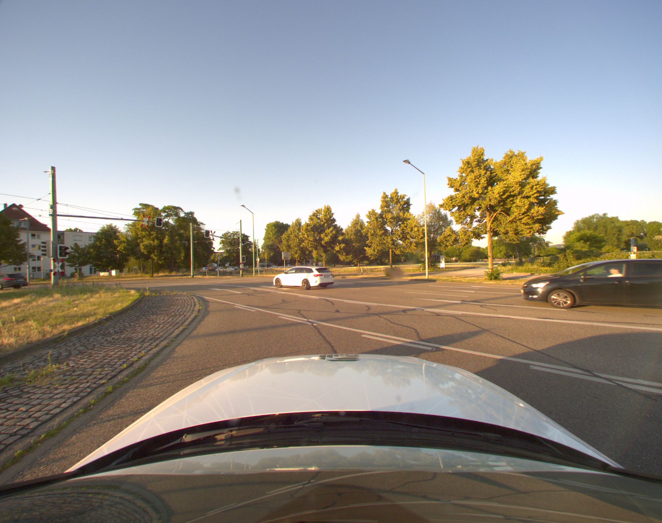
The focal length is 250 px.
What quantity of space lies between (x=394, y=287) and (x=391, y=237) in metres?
10.8

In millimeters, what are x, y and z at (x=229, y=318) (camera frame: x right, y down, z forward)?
(-3006, 1640, 6995)

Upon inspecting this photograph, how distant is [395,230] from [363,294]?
14523 millimetres

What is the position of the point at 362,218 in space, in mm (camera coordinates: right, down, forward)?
(4376, -6740, 41224)

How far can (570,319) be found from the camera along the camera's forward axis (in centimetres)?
648

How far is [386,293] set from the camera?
1242cm

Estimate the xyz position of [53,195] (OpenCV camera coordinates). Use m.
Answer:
(-20.03, -4.51, 17.57)

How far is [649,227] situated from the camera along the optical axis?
225 ft

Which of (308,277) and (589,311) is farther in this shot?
(308,277)

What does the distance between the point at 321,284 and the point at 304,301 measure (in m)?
4.48

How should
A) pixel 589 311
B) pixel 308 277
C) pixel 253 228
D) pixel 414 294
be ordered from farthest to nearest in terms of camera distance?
pixel 253 228 > pixel 308 277 > pixel 414 294 > pixel 589 311

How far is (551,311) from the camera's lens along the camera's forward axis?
7527 millimetres

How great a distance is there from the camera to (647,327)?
5.59 meters

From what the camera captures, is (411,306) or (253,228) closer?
(411,306)

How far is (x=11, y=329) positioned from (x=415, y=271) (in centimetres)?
3196

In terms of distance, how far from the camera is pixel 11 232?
3508 cm

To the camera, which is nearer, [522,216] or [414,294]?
[414,294]

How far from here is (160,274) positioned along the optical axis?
4744 centimetres

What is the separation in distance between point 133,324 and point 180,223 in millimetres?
48601

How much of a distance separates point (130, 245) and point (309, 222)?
29.7 m

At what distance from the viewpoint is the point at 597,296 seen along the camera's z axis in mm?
7738

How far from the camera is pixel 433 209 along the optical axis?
105 ft

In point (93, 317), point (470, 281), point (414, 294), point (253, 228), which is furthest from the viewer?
point (253, 228)
